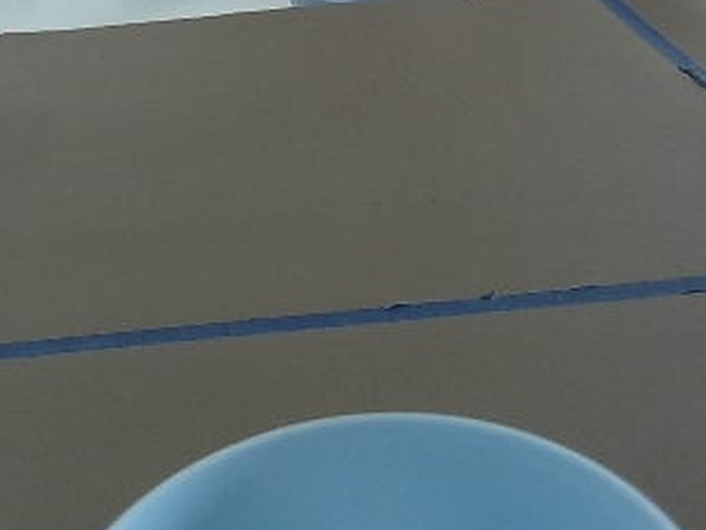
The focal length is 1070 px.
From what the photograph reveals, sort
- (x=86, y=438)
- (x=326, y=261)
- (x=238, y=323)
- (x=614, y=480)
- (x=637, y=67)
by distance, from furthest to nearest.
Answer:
(x=637, y=67) > (x=326, y=261) > (x=238, y=323) > (x=86, y=438) > (x=614, y=480)

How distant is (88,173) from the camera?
471 mm

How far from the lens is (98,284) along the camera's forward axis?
0.378 meters

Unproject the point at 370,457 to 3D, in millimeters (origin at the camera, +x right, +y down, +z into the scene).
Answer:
(2, 28, 158)

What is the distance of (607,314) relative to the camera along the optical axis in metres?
0.333

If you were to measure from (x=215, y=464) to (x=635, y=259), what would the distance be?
243 mm

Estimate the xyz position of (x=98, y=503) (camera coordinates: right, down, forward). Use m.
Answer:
(-0.065, 0.060, 0.274)

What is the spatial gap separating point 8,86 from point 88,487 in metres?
0.375

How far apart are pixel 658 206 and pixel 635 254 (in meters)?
0.039

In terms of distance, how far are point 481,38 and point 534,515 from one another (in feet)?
1.572

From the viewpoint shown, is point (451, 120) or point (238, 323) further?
point (451, 120)

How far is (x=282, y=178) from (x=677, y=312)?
0.181m

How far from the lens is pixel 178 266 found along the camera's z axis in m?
0.386

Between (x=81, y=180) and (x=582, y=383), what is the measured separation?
0.828 feet

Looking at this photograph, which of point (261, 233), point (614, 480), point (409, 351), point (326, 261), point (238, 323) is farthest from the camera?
point (261, 233)

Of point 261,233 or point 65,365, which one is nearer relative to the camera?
point 65,365

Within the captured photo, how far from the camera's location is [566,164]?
43.7cm

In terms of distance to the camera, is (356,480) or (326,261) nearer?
(356,480)

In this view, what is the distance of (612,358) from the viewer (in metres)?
0.313

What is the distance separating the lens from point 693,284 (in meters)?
0.346

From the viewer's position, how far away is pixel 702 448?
0.902 feet

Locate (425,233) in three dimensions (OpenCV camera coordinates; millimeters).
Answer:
(26, -11, 392)

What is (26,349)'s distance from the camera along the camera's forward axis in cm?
34.3
